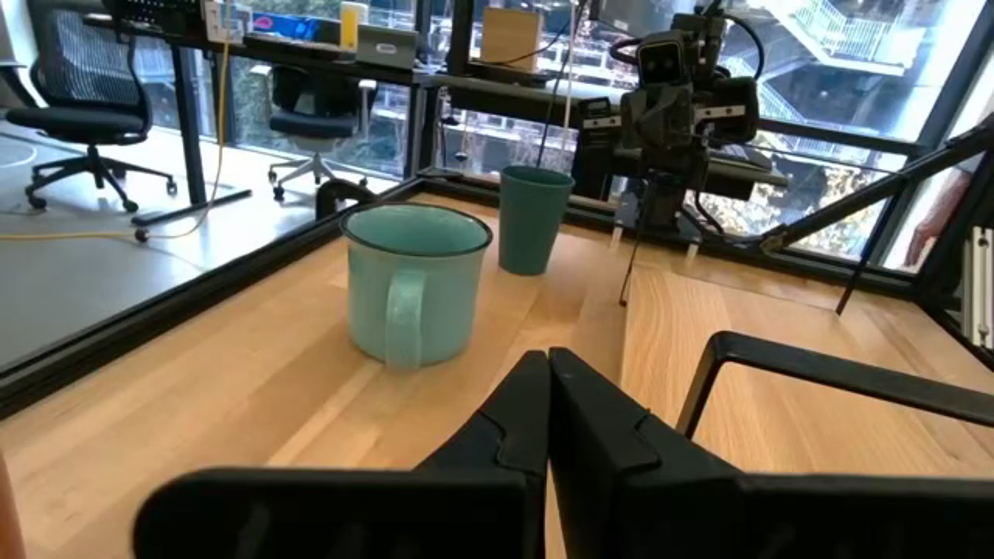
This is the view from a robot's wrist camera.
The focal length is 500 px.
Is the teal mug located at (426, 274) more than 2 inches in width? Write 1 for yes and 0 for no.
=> 1
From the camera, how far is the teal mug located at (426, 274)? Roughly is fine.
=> The distance from the camera to the teal mug located at (426, 274) is 13 inches.
